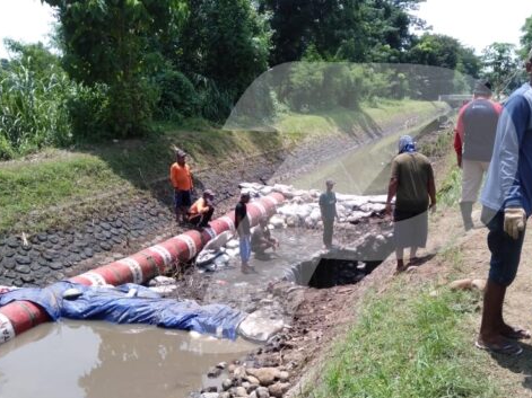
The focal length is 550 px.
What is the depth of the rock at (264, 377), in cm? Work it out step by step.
Edge pixels: (245, 371), (279, 371)
Real size ≈ 34.6 cm
Size in pixels = 279 − 245 = 34 px
Depth = focal length × real size ÷ size in pixels = 550 × 34.6 ÷ 34 = 559.7 cm
